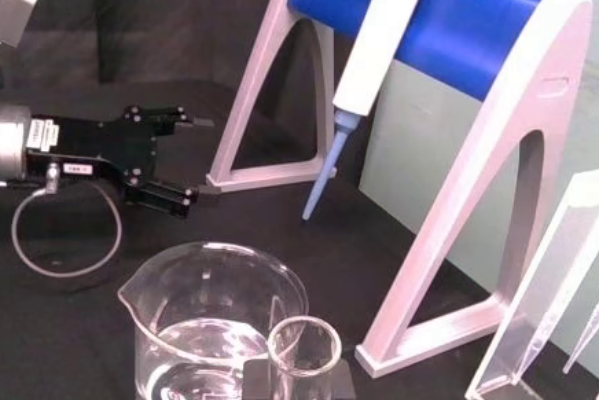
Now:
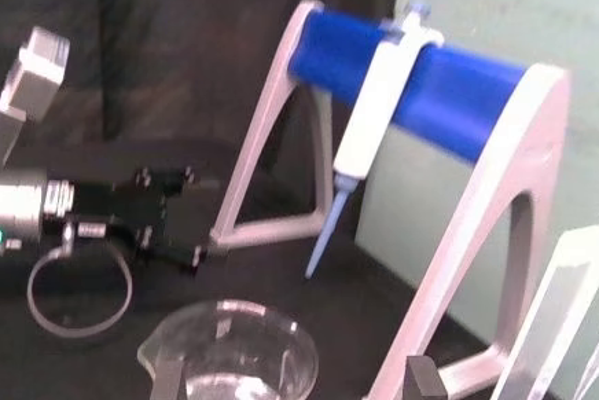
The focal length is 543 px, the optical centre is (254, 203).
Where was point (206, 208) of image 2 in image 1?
[203, 152]
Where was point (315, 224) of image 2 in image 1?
[316, 169]
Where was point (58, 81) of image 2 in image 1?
[32, 2]
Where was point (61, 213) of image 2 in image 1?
[45, 151]
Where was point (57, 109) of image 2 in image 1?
[48, 50]
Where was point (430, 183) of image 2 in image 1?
[436, 131]
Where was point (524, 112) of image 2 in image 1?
[540, 40]
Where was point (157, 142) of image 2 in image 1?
[154, 85]
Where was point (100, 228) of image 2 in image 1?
[87, 168]
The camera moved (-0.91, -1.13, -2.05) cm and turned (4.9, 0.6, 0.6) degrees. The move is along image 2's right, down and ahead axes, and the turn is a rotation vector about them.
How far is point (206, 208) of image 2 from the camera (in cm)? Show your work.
In image 1: (203, 152)
Lens distortion: small
Without the rotation = (203, 152) rotated by (-4.9, -0.6, -0.6) degrees = (197, 199)
Shift in x = 197 - 206 = -9 px, too small to triangulate
Depth by eye ~ 71.2 cm
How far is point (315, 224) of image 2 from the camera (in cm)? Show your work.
In image 1: (316, 169)
Lens distortion: small
Without the rotation = (316, 169) rotated by (-4.9, -0.6, -0.6) degrees = (310, 215)
Shift in y = 215 - 224 = -9 px, too small to triangulate
Depth by eye ~ 69.1 cm
